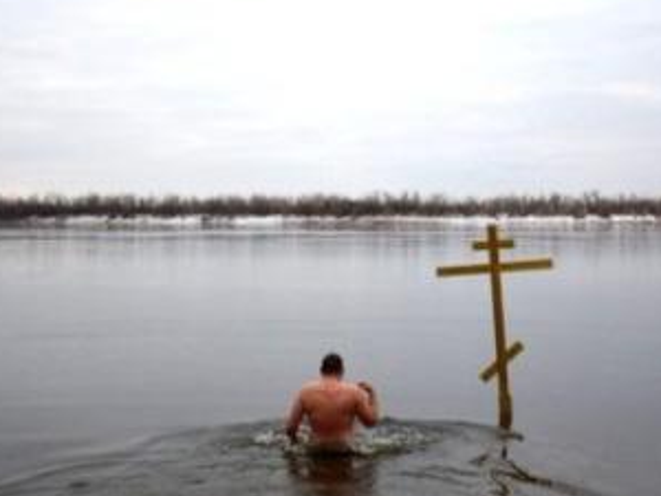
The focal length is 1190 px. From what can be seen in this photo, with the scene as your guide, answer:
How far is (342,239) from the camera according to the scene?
223 ft

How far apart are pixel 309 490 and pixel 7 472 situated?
3.14m

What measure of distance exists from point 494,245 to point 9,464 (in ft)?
19.9

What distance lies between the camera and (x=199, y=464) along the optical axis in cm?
1246

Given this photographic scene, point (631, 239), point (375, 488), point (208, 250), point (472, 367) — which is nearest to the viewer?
point (375, 488)

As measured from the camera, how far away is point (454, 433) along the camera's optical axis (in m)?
14.2

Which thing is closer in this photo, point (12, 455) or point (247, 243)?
point (12, 455)

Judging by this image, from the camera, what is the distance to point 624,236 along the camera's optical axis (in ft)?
234

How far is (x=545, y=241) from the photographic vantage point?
213 ft

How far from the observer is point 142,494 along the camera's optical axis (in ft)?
36.3

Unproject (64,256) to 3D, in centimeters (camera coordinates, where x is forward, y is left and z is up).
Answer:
(4828, 1054, -35)

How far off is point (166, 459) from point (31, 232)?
70731 millimetres

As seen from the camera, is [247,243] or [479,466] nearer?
[479,466]

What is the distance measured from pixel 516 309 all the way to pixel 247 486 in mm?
17862

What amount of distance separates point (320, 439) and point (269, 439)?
106 centimetres

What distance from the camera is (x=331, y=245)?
58525mm

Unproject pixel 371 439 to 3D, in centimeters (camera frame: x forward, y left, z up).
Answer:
(1357, -47, -218)

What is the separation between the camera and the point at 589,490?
37.4 feet

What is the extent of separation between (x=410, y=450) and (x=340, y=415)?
43.0 inches

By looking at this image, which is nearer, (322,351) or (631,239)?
(322,351)

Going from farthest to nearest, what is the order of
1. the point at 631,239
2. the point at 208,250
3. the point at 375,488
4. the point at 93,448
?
the point at 631,239 → the point at 208,250 → the point at 93,448 → the point at 375,488

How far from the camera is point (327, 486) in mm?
11383

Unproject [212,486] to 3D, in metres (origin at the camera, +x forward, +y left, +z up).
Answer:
(11.40, 1.11, -2.26)
